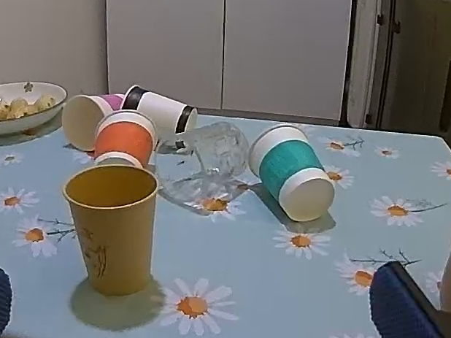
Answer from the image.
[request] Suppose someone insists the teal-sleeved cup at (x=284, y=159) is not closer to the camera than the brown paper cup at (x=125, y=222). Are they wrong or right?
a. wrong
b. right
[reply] b
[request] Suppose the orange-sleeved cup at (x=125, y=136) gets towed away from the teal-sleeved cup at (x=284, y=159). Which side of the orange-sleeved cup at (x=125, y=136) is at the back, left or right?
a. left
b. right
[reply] b
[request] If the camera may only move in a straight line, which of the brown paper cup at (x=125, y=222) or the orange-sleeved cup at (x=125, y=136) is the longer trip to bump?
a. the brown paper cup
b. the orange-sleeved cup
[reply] b
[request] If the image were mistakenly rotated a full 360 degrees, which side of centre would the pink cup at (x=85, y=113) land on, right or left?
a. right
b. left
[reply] b
